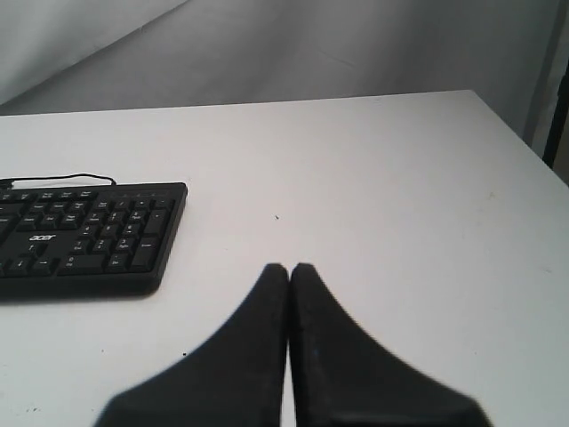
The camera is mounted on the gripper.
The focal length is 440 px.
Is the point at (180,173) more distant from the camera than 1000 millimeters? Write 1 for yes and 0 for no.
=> 0
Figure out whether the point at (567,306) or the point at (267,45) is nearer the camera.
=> The point at (567,306)
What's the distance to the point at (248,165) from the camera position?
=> 529 millimeters
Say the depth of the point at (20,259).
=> 370 millimeters
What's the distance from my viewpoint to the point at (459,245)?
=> 395 millimeters
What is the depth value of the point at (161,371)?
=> 299 millimeters
